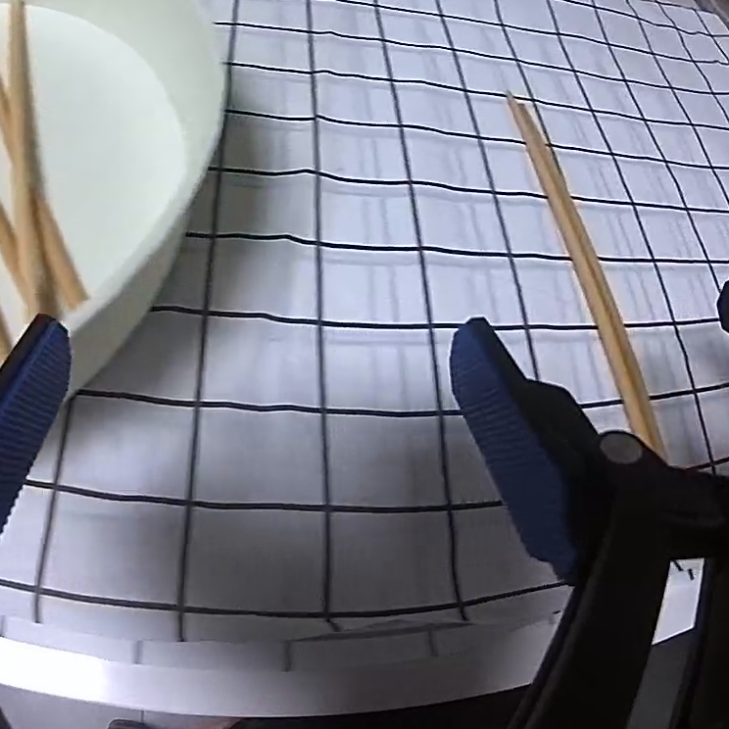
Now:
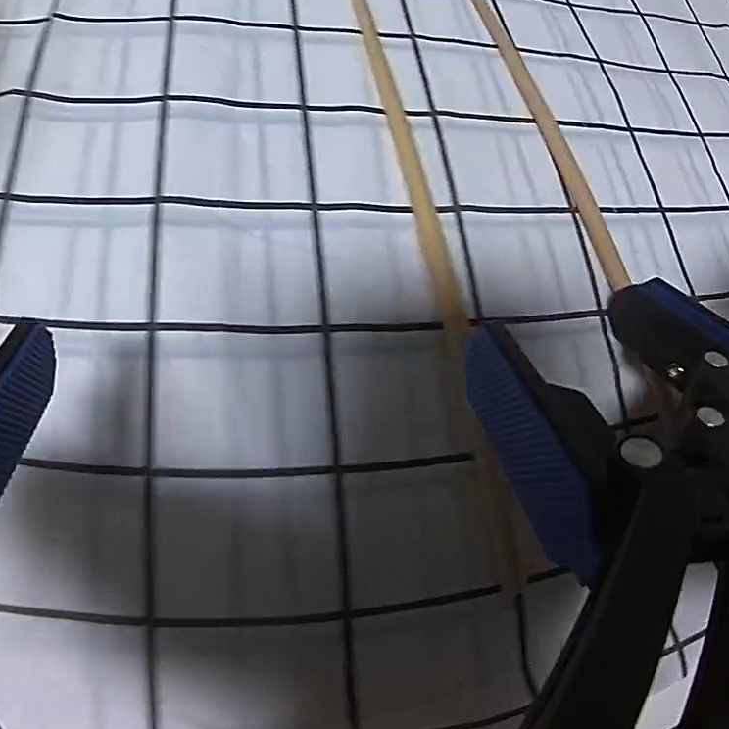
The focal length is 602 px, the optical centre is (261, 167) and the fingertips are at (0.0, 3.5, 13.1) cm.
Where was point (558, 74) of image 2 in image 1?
[640, 172]
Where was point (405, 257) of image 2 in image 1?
[565, 287]
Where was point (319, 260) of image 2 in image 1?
[518, 289]
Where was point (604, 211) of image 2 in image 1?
[671, 262]
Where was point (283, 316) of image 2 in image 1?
[502, 322]
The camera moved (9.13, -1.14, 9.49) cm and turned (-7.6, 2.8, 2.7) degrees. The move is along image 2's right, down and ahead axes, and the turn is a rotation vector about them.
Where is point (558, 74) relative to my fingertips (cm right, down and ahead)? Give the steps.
Match in image 1: (640, 172)
Lens distortion: too large to triangulate
Depth ~ 23.2 cm
Right of the camera ~ 12.7 cm
Down from the camera ~ -4.0 cm
From the fingertips = (right, down, depth) - fingertips = (12.7, -4.0, 23.2) - (0.0, 3.5, 13.1) = (12.7, -7.5, 10.1) cm
Between the fingers? no
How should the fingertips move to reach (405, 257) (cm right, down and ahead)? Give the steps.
Match in image 1: (565, 287)
Lens distortion: too large to triangulate
Depth ~ 17.6 cm
Right of the camera = (x - centre x) * depth / focal length = (405 - 261) * 17.6 / 602 = 4.2 cm
Down from the camera = (y - centre y) * depth / focal length = (257 - 167) * 17.6 / 602 = 2.6 cm
From the fingertips = (right, down, depth) - fingertips = (4.2, 2.6, 17.6) - (0.0, 3.5, 13.1) = (4.2, -0.9, 4.5) cm
Between the fingers? no
